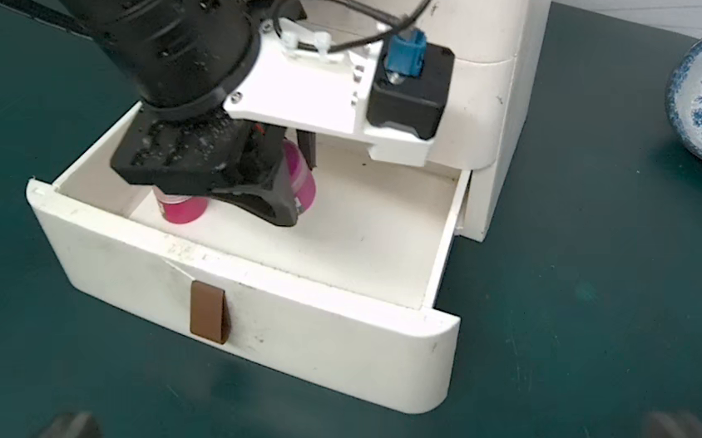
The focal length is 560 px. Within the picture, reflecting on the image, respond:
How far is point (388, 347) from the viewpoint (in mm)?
312

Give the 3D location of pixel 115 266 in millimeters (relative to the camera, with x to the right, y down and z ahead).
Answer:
(-145, 25, 353)

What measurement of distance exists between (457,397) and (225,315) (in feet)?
0.48

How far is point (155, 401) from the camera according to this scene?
13.79 inches

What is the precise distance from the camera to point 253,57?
0.832ft

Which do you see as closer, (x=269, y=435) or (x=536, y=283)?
(x=269, y=435)

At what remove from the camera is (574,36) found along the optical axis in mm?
631

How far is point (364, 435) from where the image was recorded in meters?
0.34

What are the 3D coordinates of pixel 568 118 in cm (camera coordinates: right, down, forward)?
(20.9, -9.2, 53.0)

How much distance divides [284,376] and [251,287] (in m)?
0.07

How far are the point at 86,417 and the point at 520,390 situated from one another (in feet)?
1.00

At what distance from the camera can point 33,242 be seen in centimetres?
42.5

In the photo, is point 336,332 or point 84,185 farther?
point 84,185

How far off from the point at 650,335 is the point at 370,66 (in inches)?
10.53

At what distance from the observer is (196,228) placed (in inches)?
17.03

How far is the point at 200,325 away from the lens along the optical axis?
1.116 ft

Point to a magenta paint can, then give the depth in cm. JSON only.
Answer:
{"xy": [300, 176], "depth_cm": 32.8}

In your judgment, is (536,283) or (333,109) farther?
(536,283)
